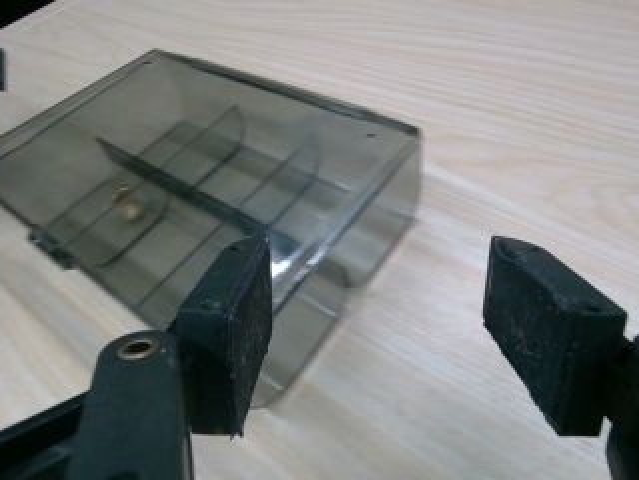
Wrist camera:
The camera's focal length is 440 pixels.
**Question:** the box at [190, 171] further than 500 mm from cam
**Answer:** no

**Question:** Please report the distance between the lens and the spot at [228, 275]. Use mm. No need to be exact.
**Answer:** 82 mm

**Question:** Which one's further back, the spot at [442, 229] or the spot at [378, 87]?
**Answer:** the spot at [378, 87]

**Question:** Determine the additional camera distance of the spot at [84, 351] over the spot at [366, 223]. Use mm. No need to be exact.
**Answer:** 34 mm

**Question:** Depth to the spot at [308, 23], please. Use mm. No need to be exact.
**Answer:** 356 mm

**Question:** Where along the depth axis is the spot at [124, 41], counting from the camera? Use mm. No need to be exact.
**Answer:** 397 mm

